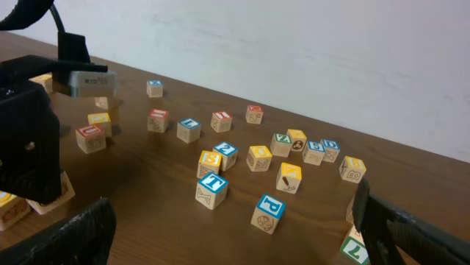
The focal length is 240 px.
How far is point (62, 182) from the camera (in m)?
0.22
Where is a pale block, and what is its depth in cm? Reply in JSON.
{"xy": [258, 157], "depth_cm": 37.5}
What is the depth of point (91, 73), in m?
0.20
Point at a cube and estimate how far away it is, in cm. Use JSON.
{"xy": [224, 148], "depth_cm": 37.3}
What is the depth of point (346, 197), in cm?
37.6
